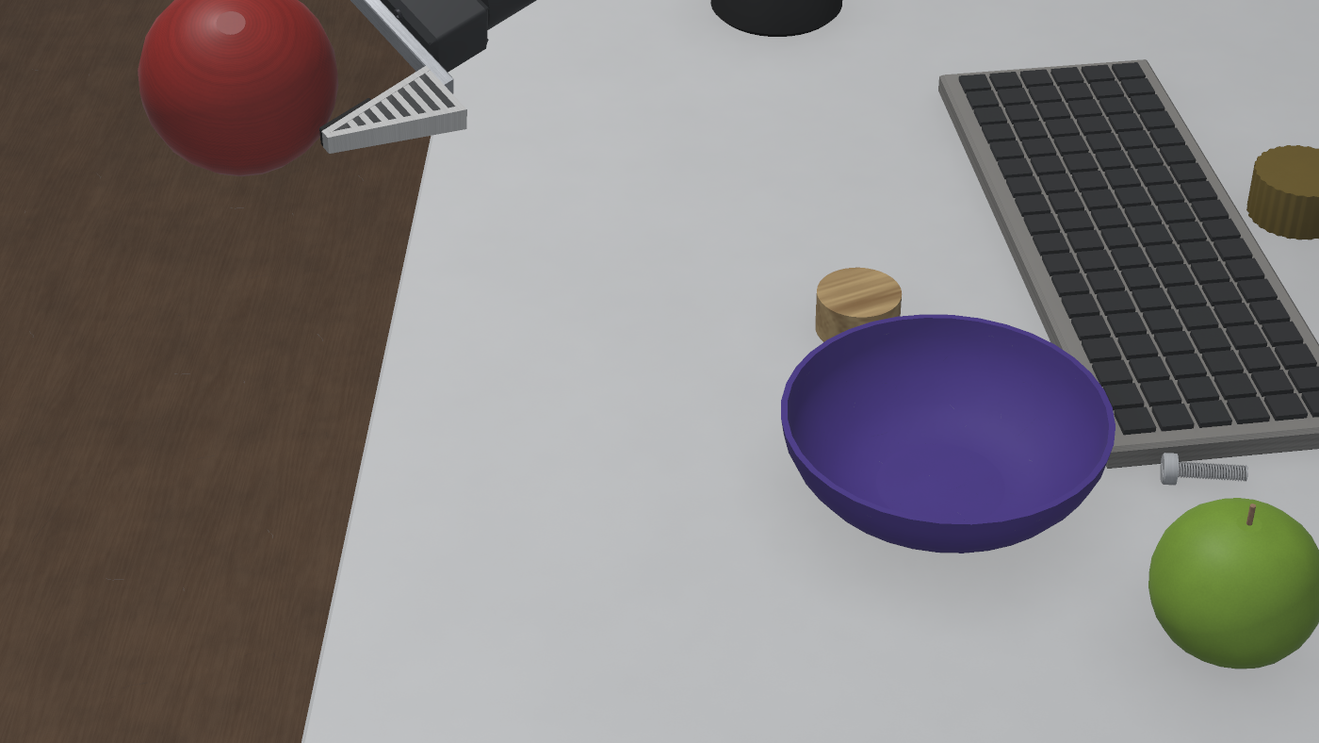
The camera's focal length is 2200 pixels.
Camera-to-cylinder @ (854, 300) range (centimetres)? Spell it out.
one hundred fourteen centimetres
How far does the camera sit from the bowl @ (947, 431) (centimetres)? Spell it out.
one hundred eight centimetres
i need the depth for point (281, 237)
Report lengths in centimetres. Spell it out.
two hundred forty-two centimetres
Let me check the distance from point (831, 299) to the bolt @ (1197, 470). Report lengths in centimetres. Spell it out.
twenty-one centimetres
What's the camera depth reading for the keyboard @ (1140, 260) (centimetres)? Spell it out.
one hundred seventeen centimetres
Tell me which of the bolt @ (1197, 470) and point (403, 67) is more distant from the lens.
point (403, 67)
